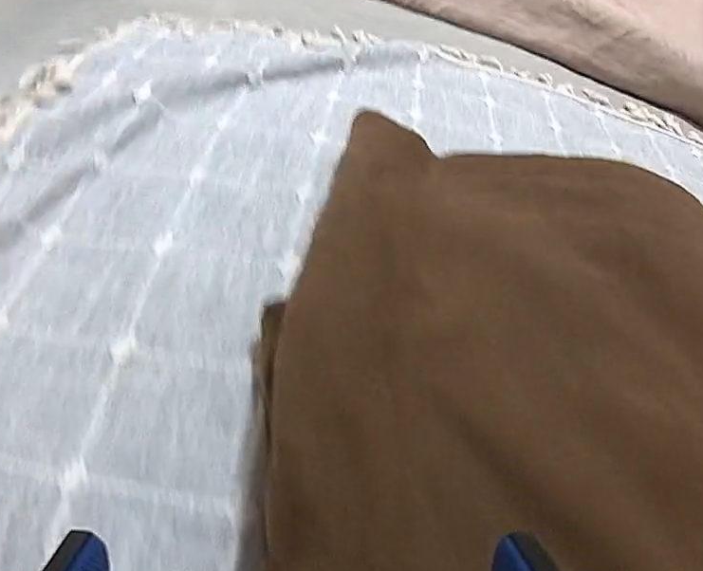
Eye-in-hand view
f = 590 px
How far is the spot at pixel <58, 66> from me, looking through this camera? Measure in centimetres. 44.4 cm
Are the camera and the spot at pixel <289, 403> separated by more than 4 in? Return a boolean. true
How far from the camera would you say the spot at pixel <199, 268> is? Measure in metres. 0.293 m
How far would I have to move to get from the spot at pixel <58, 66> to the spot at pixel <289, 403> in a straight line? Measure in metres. 0.410 m
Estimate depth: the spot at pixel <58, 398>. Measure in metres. 0.221 m
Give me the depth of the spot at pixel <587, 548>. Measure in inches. 7.1 in
